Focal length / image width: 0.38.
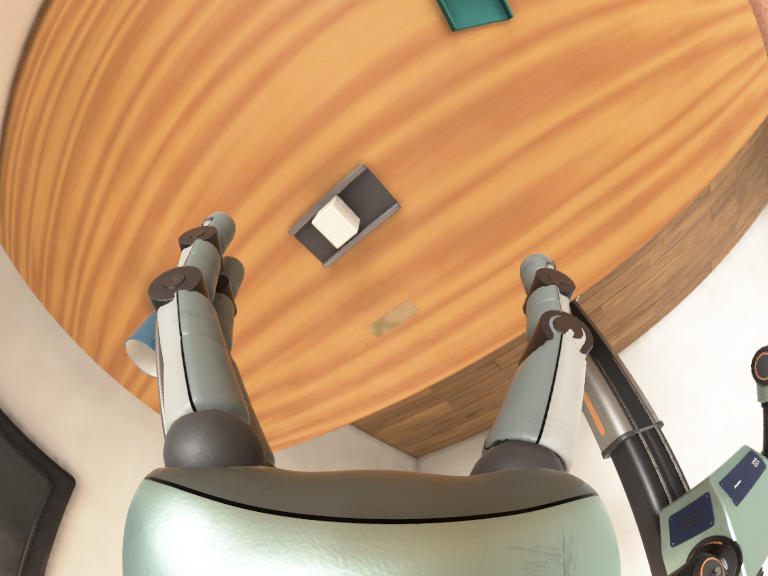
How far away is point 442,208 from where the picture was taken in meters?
0.323

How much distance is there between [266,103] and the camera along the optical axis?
255mm

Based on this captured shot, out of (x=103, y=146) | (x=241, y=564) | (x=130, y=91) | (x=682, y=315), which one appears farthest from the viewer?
(x=682, y=315)

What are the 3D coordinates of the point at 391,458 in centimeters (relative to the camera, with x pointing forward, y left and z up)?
(213.8, -6.2, -140.2)

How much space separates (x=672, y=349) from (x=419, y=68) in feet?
7.907

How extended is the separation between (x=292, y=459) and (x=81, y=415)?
116.9cm

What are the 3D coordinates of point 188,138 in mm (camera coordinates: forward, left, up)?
(266, 235, 180)

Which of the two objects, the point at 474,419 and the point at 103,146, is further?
the point at 474,419

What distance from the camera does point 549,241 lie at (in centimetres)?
34.1

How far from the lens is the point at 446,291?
38.3cm

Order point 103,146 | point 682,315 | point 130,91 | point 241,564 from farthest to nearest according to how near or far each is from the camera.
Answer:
point 682,315
point 103,146
point 130,91
point 241,564

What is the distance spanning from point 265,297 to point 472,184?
307mm

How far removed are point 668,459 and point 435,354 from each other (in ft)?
2.316

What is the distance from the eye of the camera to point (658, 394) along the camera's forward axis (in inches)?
49.86

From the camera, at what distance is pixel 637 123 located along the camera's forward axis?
0.794ft

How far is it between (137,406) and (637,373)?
2.979 meters

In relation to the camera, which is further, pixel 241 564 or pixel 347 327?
pixel 347 327

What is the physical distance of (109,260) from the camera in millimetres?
350

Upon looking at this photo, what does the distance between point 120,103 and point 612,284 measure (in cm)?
207.0

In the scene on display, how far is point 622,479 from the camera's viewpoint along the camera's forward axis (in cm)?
43.3

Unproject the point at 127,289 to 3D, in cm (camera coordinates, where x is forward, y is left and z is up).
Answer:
(38.2, 45.5, -0.3)

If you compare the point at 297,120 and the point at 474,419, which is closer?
the point at 297,120

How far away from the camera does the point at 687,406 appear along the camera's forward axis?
40.97 inches
